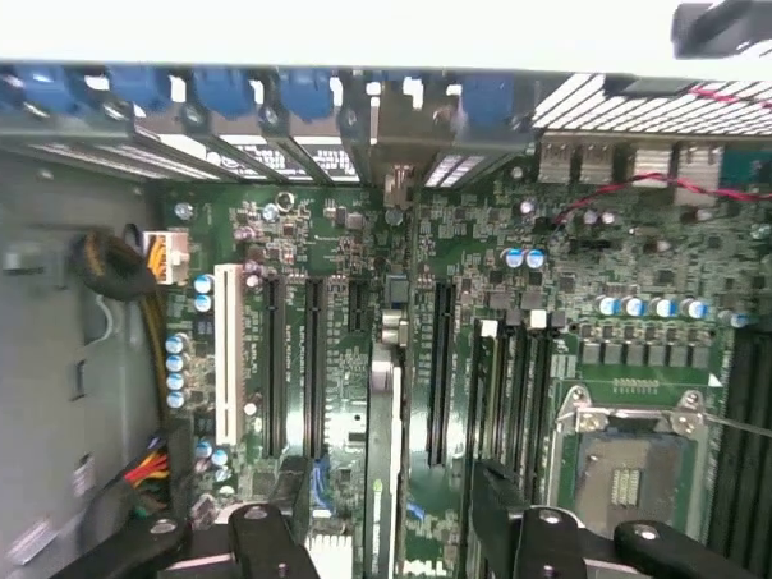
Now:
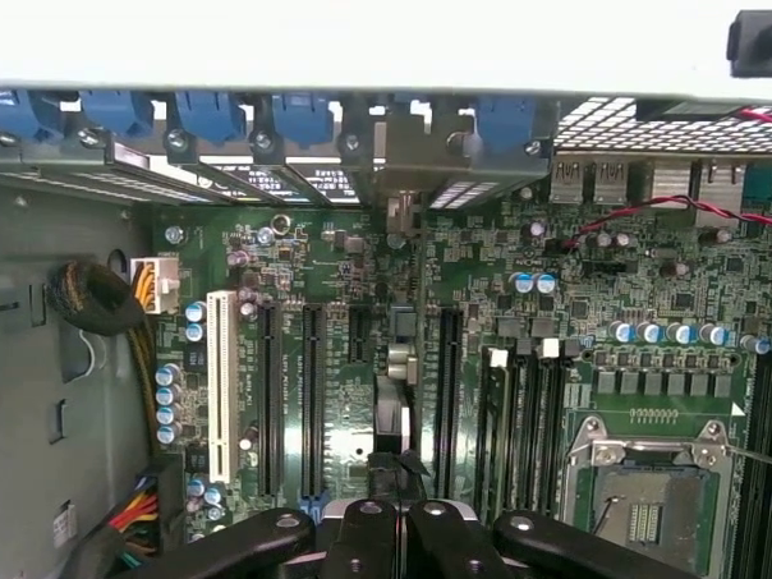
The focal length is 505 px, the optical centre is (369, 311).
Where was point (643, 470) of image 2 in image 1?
[625, 437]
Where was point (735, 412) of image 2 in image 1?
[712, 382]
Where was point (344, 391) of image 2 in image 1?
[344, 360]
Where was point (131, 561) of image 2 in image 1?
[143, 514]
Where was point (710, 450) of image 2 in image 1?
[688, 418]
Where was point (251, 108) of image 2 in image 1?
[260, 84]
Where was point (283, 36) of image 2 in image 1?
[290, 20]
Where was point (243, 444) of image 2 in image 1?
[248, 409]
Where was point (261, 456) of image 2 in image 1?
[265, 421]
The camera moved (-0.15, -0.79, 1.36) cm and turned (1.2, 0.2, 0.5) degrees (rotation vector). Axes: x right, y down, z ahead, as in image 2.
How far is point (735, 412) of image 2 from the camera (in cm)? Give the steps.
Same point in image 1: (712, 382)
Lens distortion: small
Corrected for the turn = (712, 382) rotated by (-1.2, -0.2, -0.5) degrees = (711, 390)
Shift in x = 711 − 735 = -24 px
Pixels from centre = 711 − 369 = 342 px
Depth = (focal length × move right − pixels from centre × move ahead) ÷ shift = (505 × (-0.15) − 342 × 1.36) ÷ (-24) = (-75.75 − 465.12) ÷ (-24) = -540.87 ÷ (-24) = 22.5 cm
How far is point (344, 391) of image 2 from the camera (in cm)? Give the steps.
Same point in image 1: (344, 360)
Lens distortion: small
Corrected for the turn = (344, 360) rotated by (-1.2, -0.2, -0.5) degrees = (343, 371)
Shift in y = 371 − 391 = -20 px
Pixels from centre = 371 − 311 = 60 px
Depth = (focal length × move down − pixels from centre × move ahead) ÷ shift = (505 × (-0.79) − 60 × 1.36) ÷ (-20) = (-398.95 − 81.6) ÷ (-20) = -480.55 ÷ (-20) = 24.0 cm
